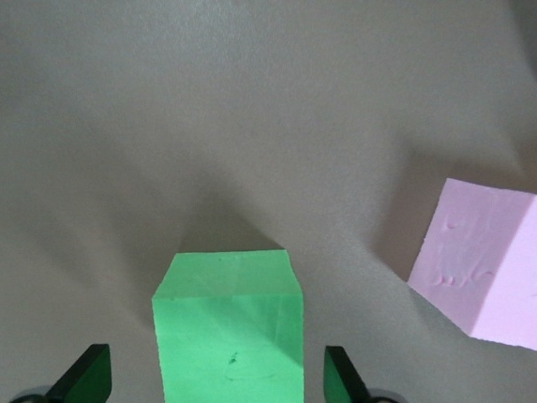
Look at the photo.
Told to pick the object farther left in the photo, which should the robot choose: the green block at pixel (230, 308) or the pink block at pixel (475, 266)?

the green block

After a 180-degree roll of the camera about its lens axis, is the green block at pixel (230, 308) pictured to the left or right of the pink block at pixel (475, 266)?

right

